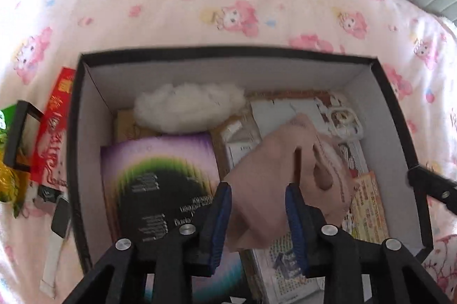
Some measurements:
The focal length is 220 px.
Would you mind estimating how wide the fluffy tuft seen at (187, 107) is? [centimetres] approximately 4 cm
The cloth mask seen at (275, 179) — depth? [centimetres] approximately 15 cm
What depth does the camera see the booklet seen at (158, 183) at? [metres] approximately 0.14 m
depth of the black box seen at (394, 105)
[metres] approximately 0.19 m
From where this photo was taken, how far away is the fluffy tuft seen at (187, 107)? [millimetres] approximately 165 mm
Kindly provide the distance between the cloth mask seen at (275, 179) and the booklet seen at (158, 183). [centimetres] approximately 8 cm
